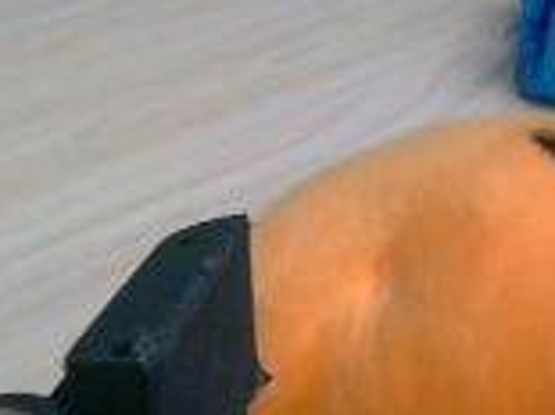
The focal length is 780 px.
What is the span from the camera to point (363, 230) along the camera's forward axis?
121 mm

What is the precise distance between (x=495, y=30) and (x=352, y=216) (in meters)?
0.317

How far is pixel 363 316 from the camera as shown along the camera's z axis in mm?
102

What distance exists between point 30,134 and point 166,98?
0.056 m

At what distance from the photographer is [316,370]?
0.099m

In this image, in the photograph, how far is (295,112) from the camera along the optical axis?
338 millimetres

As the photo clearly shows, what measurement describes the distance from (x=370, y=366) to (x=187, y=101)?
25.9 centimetres

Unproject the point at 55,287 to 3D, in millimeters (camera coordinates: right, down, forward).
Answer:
(-67, 25, 255)

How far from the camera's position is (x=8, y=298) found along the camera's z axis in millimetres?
251

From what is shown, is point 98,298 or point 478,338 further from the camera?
point 98,298

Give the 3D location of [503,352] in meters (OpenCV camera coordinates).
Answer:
(0.028, 0.018, 0.092)

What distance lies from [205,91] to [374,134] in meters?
0.076

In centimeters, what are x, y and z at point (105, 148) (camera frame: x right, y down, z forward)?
(-6.4, -2.2, 31.3)

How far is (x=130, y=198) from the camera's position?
0.290 meters

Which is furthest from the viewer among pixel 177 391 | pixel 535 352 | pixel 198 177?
pixel 198 177

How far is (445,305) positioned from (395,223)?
25 millimetres

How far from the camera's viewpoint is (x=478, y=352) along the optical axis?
0.093 metres

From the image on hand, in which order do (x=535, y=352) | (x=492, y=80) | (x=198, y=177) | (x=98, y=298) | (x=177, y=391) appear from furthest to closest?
(x=492, y=80), (x=198, y=177), (x=98, y=298), (x=535, y=352), (x=177, y=391)

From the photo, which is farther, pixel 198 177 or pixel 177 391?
pixel 198 177

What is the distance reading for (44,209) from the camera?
285mm

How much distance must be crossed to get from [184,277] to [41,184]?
0.741 feet

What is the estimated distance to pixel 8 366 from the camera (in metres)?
0.231

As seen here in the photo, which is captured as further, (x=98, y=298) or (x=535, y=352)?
(x=98, y=298)
